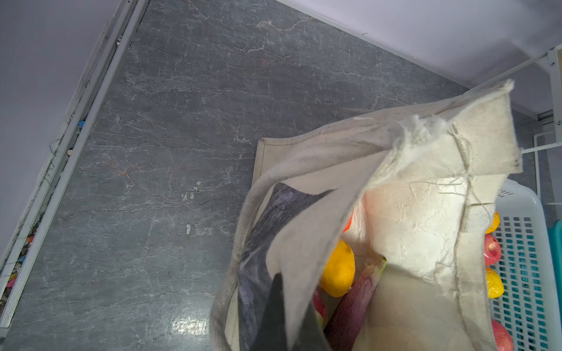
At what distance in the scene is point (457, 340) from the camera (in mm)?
227

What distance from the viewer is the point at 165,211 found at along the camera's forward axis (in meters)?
0.303

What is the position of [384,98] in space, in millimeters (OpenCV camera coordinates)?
(237, -166, 467)

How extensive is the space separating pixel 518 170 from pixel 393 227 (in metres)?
0.166

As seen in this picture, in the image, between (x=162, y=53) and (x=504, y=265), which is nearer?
(x=162, y=53)

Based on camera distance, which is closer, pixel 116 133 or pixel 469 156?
pixel 469 156

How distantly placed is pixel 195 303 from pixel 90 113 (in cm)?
31.6

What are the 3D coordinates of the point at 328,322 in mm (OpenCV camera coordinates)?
(63, 200, 282)

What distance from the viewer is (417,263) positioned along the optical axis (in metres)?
0.287

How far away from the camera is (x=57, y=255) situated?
0.260 m

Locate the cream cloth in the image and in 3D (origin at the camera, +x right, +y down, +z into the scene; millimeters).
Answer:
[410, 218], at (178, 60, 278)

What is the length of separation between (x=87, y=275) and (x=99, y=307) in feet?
0.140

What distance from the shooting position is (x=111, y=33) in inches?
14.50

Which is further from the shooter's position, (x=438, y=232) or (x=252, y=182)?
(x=252, y=182)

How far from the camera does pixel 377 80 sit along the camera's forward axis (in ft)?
1.549

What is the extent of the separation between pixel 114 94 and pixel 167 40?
0.421 feet

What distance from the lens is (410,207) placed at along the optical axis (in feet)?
0.904

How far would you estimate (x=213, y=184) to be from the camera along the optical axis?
12.95 inches
